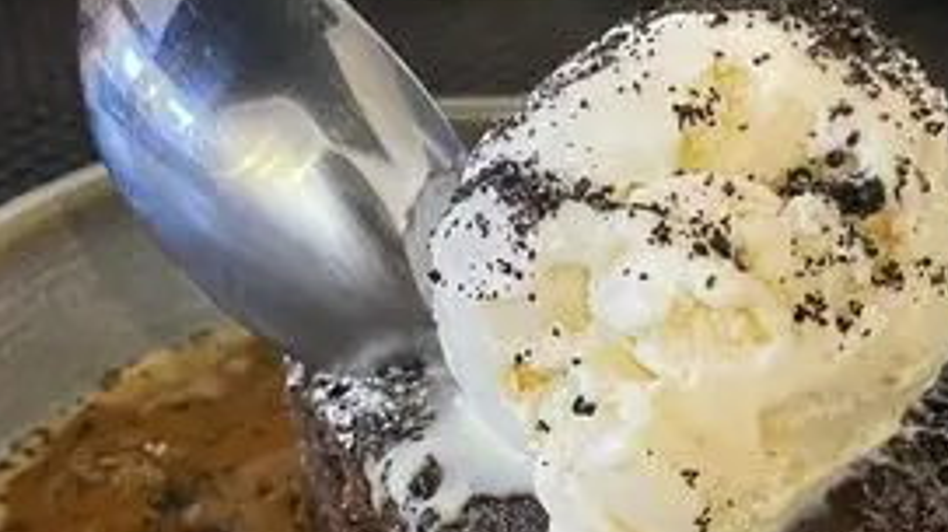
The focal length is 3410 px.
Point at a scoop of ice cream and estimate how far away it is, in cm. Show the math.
Position in the image: (704, 267)
Edges: (536, 491), (886, 43)
Size in the image = √((886 - 536)² + (491 - 43)²) = 569 px
Physical size ≈ 5.5 cm
Distance from the camera = focal length · physical size / size in the image = 3410 · 5.5 / 569 = 33.0 cm
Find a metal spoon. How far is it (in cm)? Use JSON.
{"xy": [194, 50], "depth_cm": 37.3}
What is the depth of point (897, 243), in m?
0.332
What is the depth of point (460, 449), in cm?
34.5
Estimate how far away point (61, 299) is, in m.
0.402
